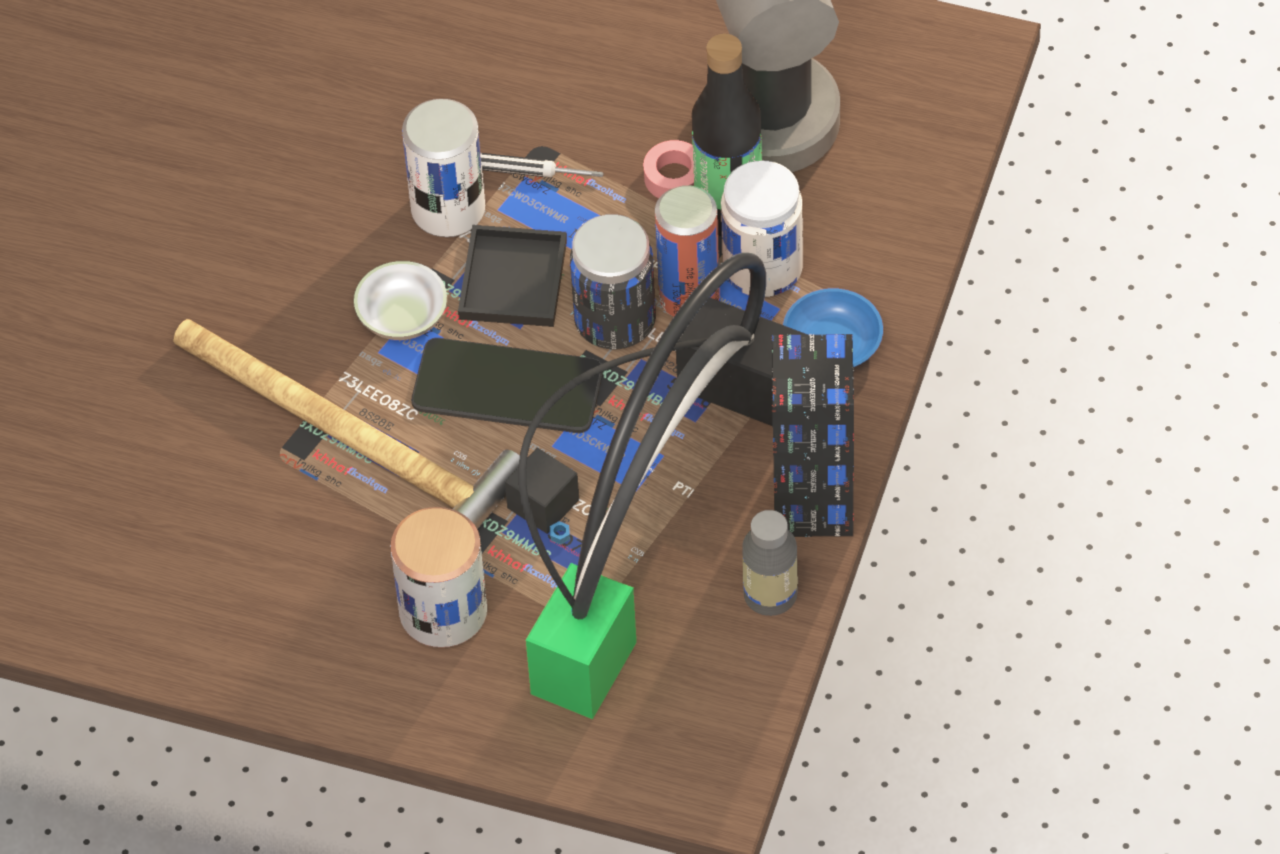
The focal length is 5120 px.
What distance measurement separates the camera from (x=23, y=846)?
16.250 ft

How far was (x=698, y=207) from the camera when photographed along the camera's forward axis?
438.3cm

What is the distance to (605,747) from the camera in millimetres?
4240

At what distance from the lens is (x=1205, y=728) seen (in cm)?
498.5

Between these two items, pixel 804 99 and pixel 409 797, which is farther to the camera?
pixel 409 797

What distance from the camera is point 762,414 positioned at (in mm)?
4405

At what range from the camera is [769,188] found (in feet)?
14.481

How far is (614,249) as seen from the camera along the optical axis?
438.8 cm

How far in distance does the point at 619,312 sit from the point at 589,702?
374mm

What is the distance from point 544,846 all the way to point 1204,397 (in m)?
0.840

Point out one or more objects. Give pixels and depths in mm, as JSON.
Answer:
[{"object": "cube", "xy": [544, 490], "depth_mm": 4333}, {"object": "can", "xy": [439, 576], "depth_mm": 4210}]

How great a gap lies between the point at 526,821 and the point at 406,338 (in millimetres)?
679

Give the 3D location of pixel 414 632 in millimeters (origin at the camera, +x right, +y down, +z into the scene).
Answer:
(-189, 172, 4290)

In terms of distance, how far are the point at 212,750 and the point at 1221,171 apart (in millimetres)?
1235

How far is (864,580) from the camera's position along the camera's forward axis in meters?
5.094

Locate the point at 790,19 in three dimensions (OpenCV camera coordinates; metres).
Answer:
(0.129, -0.350, 4.404)

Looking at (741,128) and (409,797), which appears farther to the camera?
(409,797)

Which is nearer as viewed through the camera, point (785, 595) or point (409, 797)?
point (785, 595)
